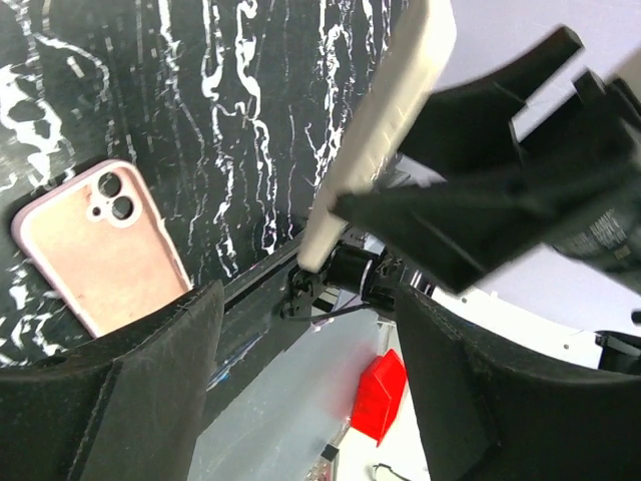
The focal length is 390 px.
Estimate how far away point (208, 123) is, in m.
0.299
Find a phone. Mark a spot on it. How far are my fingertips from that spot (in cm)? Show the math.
Where the fingertips would meet: at (308, 291), depth: about 14.9 cm
Phone: at (94, 235), depth: about 24.2 cm
Ahead = object depth - fingertip depth = 24.2 - 14.9 = 9.3 cm
Right of the fingertips: about -13.4 cm
Down from the fingertips: about -2.3 cm
Total distance = sqrt(ahead^2 + right^2 + down^2) = sqrt(9.3^2 + (-13.4)^2 + (-2.3)^2) = 16.5 cm
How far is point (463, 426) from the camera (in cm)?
8.5
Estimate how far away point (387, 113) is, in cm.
15.4
